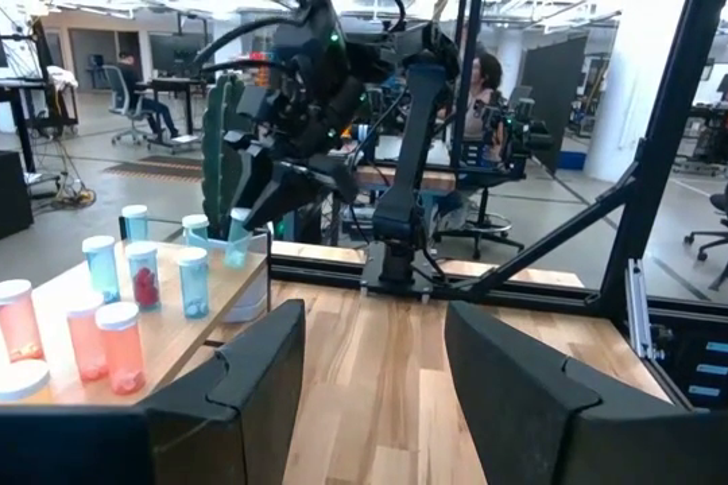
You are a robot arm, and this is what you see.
alignment offset from the gripper axis to the pink bottle at (88, 344): Left by 19.3 cm and down by 11.6 cm
the blue bottle at (96, 244) distance from fingertips: 37.7 cm
the pink bottle at (88, 344) forward separation from the gripper tips along the tool axis: 16.9 cm
required lateral move for the small bottle at (10, 294): Left
the small bottle at (10, 294) camera depth: 30.7 cm
